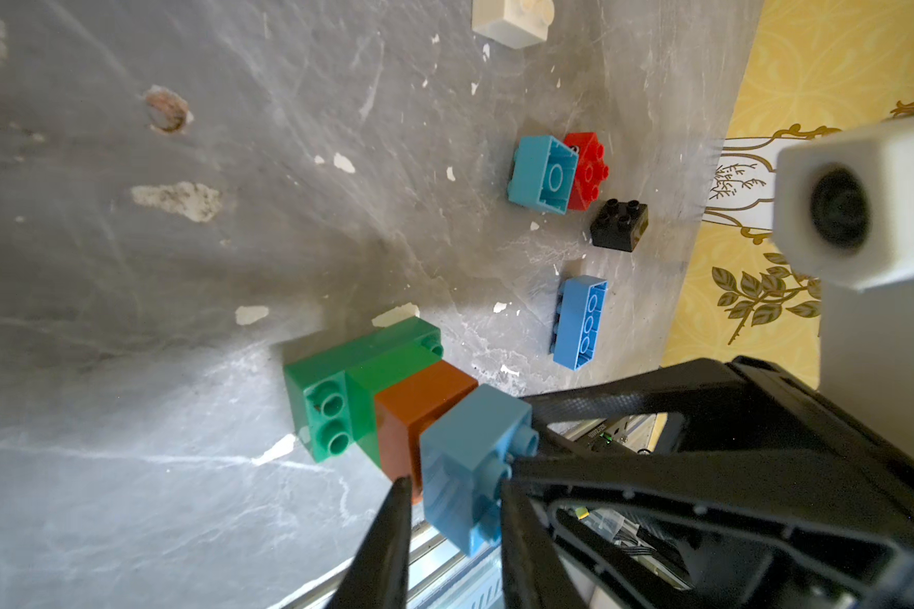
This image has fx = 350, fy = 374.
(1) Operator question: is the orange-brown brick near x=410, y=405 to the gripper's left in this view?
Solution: yes
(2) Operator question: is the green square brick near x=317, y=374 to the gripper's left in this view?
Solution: yes
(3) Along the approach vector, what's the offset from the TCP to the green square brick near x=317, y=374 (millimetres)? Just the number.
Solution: 39
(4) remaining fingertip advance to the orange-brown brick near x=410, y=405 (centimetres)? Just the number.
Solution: 2.3
